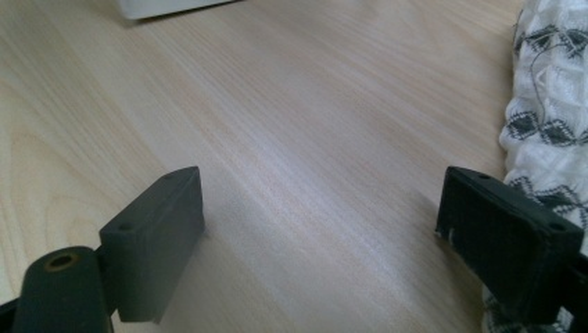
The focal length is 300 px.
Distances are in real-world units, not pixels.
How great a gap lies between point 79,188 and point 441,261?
12.9cm

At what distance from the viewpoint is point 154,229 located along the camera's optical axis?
0.063m

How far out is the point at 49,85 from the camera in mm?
135

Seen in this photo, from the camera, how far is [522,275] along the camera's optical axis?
0.061 m

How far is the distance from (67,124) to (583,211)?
0.181 meters

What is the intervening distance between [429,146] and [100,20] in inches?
6.83

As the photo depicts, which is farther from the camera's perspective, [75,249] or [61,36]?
[61,36]

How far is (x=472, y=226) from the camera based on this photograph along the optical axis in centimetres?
7.5

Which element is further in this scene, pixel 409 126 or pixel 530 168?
pixel 409 126

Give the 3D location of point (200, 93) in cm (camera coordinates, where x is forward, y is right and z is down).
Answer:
(13.2, -4.1, -3.2)

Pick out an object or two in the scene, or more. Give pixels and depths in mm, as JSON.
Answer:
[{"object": "cloth", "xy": [548, 104], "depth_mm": 108}]

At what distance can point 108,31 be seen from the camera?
0.152 metres

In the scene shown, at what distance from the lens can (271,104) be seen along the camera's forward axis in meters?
0.128

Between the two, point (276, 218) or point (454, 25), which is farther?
point (454, 25)

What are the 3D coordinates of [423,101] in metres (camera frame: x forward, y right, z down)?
(0.129, 0.056, -0.027)

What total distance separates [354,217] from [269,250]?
0.102 ft

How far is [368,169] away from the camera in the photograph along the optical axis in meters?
0.113

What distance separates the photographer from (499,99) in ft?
0.422
